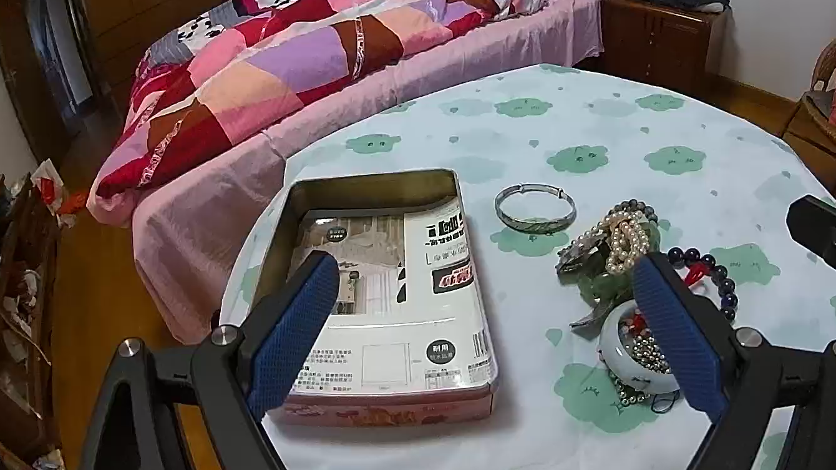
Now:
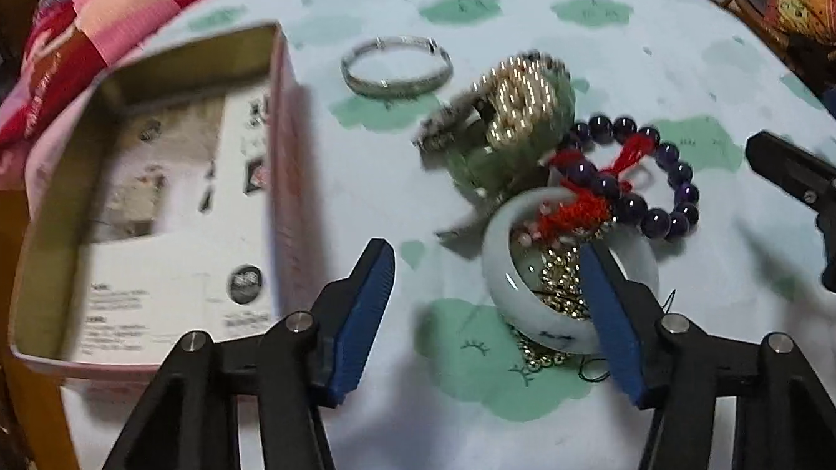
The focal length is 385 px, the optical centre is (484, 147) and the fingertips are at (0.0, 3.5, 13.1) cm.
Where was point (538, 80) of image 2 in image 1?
[637, 229]
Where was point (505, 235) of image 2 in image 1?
[615, 325]
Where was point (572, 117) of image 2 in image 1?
[658, 251]
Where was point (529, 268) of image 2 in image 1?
[627, 345]
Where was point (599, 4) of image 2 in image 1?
[680, 153]
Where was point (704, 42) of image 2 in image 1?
[758, 180]
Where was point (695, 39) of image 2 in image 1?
[751, 177]
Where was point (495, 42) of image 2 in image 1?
[604, 188]
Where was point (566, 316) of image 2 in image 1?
[648, 370]
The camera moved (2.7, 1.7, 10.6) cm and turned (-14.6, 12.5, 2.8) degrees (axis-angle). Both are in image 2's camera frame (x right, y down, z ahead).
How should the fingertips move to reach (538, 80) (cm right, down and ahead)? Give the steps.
In image 1: (637, 229)
Lens distortion: too large to triangulate
Depth by eye ~ 17.6 cm
Right of the camera = (x - centre x) * depth / focal length = (538 - 484) * 17.6 / 385 = 2.5 cm
Down from the camera = (y - centre y) * depth / focal length = (80 - 147) * 17.6 / 385 = -3.1 cm
From the fingertips = (right, down, depth) - fingertips = (2.5, -3.1, 17.6) - (0.0, 3.5, 13.1) = (2.5, -6.6, 4.5) cm
Between the fingers? no
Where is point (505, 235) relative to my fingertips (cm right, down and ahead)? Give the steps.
In image 1: (615, 325)
Lens distortion: too large to triangulate
Depth by eye ~ 13.9 cm
Right of the camera = (x - centre x) * depth / focal length = (505 - 484) * 13.9 / 385 = 0.8 cm
Down from the camera = (y - centre y) * depth / focal length = (235 - 147) * 13.9 / 385 = 3.2 cm
From the fingertips = (right, down, depth) - fingertips = (0.8, 3.2, 13.9) - (0.0, 3.5, 13.1) = (0.8, -0.3, 0.8) cm
Between the fingers? maybe
